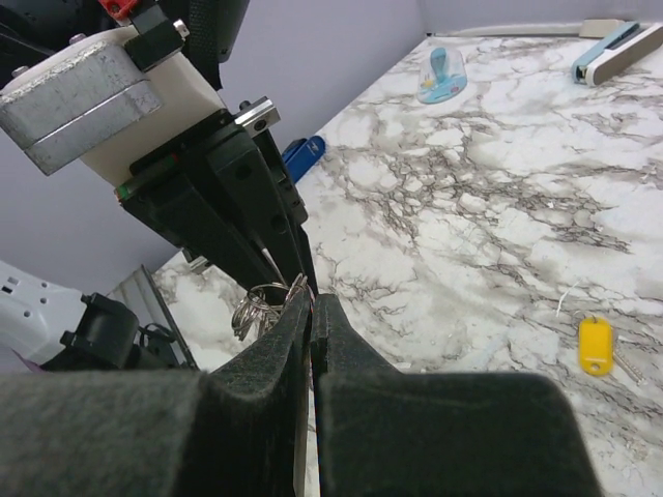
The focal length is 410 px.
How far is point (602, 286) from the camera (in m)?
0.35
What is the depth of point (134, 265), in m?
0.72
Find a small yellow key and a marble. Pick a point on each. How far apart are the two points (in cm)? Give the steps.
Small yellow key: pixel (595, 330), depth: about 32.0 cm
Marble: pixel (505, 197), depth: about 45.8 cm
Gap in the image plane: about 12.5 cm
Depth gap = 45.8 - 32.0 = 13.8 cm
Total distance = sqrt(gap in the image plane^2 + depth gap^2) = sqrt(12.5^2 + 13.8^2) = 18.6 cm
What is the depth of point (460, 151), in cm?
54.3
